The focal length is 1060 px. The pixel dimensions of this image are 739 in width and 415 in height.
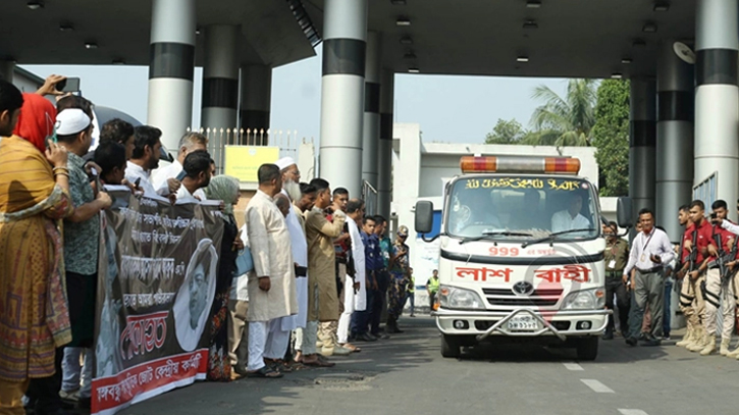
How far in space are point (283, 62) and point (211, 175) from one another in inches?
978

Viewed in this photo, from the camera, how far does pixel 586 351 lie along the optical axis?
1369 centimetres

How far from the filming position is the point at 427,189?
60.0 metres

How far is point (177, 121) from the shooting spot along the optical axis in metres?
21.4

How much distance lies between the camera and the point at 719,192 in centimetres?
2044

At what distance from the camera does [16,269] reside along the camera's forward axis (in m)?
6.48

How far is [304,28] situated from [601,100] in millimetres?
34893

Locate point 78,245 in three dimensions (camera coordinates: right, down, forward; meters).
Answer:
(-2.02, 0.26, 7.34)

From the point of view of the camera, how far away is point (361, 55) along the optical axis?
21016mm

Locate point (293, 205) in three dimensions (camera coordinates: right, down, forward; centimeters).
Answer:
(-90, -2, 1244)

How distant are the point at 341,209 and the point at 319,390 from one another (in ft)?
18.5

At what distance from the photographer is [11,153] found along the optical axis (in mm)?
6602

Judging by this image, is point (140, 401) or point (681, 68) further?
point (681, 68)

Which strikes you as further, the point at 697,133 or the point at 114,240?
the point at 697,133

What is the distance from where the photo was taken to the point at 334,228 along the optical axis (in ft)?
41.6

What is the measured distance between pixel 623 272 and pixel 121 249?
12.7m

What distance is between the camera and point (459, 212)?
1395cm

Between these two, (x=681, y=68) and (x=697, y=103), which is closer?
(x=697, y=103)

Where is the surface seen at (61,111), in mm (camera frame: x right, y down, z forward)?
(-2320, -722, 7961)

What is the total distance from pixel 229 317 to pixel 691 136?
21.4 meters

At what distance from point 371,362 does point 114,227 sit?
6080 millimetres

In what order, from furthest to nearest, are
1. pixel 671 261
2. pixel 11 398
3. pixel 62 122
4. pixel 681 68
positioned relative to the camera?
pixel 681 68
pixel 671 261
pixel 62 122
pixel 11 398

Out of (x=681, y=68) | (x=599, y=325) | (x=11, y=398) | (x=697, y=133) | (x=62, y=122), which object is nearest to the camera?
(x=11, y=398)
